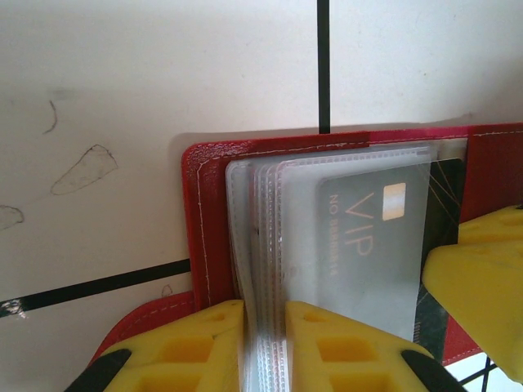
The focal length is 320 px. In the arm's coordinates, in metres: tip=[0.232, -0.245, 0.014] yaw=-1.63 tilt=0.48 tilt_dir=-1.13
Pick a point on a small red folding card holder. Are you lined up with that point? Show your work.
Small red folding card holder: at (494, 157)
Where the gripper would land: (264, 315)
Gap right in the image ≈ 0.096 m
Gap up in the image ≈ 0.041 m
Image right, in the arm's axes = (cos(yaw), sin(yaw)) = (cos(-1.63), sin(-1.63)) = (-0.059, -0.998)
Image up, in the arm's axes = (-sin(yaw), cos(yaw)) = (0.998, -0.059)
Move = gap right × image right + gap up × image up = 0.096 × (-0.059, -0.998) + 0.041 × (0.998, -0.059) = (0.035, -0.098) m
Target = tip + move = (0.232, -0.245) + (0.035, -0.098) = (0.267, -0.343) m
Distance to move = √(0.035² + (-0.098)²) = 0.104 m
Lined up (within 0.02 m)? 0.104 ≥ 0.02, so no
